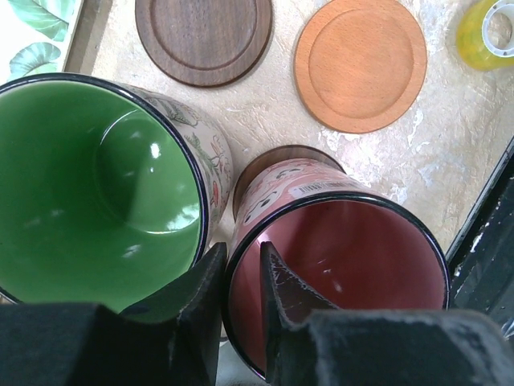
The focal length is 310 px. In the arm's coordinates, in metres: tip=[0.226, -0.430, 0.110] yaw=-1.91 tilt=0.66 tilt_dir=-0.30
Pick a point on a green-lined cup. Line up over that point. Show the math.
Green-lined cup: pixel (116, 174)
Where the gripper would land: (243, 248)
Gap right in the image ≈ -0.093 m
Gap up in the image ≈ 0.027 m
Image right, in the arm's axes = (cos(yaw), sin(yaw)) = (cos(-1.91), sin(-1.91)) = (-0.333, -0.943)
Image up, in the arm's axes = (-sin(yaw), cos(yaw)) = (0.943, -0.333)
Move = gap right × image right + gap up × image up = -0.093 × (-0.333, -0.943) + 0.027 × (0.943, -0.333) = (0.056, 0.079) m
Goal = tip + move = (0.226, -0.430) + (0.056, 0.079) = (0.282, -0.351) m
Length of the move = √(0.056² + 0.079²) = 0.097 m
Already lined up (within 0.02 m)? 0.097 ≥ 0.02, so no
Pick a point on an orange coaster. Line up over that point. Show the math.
Orange coaster: pixel (361, 58)
Where the gripper would land: (243, 248)
Gap right in the image ≈ 0.076 m
Gap up in the image ≈ 0.106 m
Image right, in the arm's axes = (cos(yaw), sin(yaw)) = (cos(-1.91), sin(-1.91)) = (-0.333, -0.943)
Image up, in the arm's axes = (-sin(yaw), cos(yaw)) = (0.943, -0.333)
Move = gap right × image right + gap up × image up = 0.076 × (-0.333, -0.943) + 0.106 × (0.943, -0.333) = (0.075, -0.107) m
Goal = tip + move = (0.226, -0.430) + (0.075, -0.107) = (0.301, -0.537) m
Length of the move = √(0.075² + (-0.107)²) = 0.131 m
Already lined up (within 0.02 m)? 0.131 ≥ 0.02, so no
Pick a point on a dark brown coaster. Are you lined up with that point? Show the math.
Dark brown coaster: pixel (206, 43)
Where the gripper would land: (243, 248)
Gap right in the image ≈ -0.029 m
Gap up in the image ≈ 0.114 m
Image right, in the arm's axes = (cos(yaw), sin(yaw)) = (cos(-1.91), sin(-1.91)) = (-0.333, -0.943)
Image up, in the arm's axes = (-sin(yaw), cos(yaw)) = (0.943, -0.333)
Move = gap right × image right + gap up × image up = -0.029 × (-0.333, -0.943) + 0.114 × (0.943, -0.333) = (0.117, -0.011) m
Goal = tip + move = (0.226, -0.430) + (0.117, -0.011) = (0.343, -0.441) m
Length of the move = √(0.117² + (-0.011)²) = 0.118 m
Lined up (within 0.02 m)? 0.118 ≥ 0.02, so no
